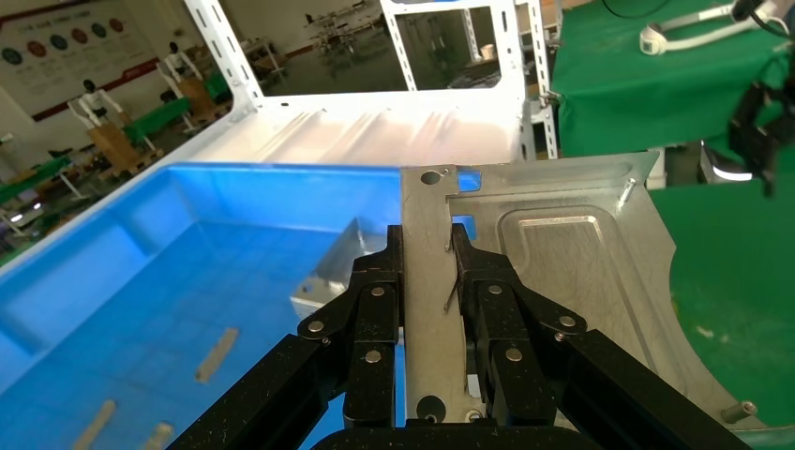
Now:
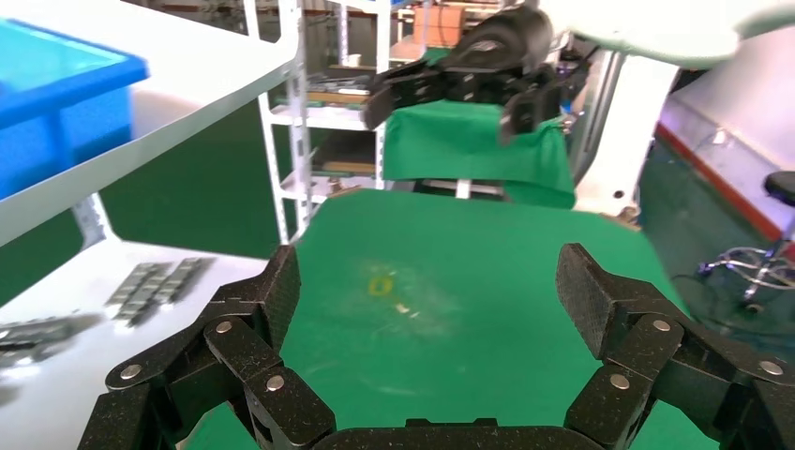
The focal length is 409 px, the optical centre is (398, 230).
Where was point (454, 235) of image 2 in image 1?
[741, 238]
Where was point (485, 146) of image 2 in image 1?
[682, 105]
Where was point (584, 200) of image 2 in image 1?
out of view
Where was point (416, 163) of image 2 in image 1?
[597, 143]
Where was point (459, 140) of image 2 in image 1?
[647, 106]
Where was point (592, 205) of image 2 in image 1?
out of view
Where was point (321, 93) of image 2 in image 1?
hidden
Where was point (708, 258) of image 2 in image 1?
out of view
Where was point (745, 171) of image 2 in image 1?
out of view
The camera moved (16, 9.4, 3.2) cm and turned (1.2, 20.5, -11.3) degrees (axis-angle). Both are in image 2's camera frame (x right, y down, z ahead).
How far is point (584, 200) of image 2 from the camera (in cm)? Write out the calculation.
In image 1: out of view, so can't triangulate
Depth by eye: about 217.9 cm
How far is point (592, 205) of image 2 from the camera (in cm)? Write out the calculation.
In image 1: out of view, so can't triangulate
Depth by eye: about 218.1 cm
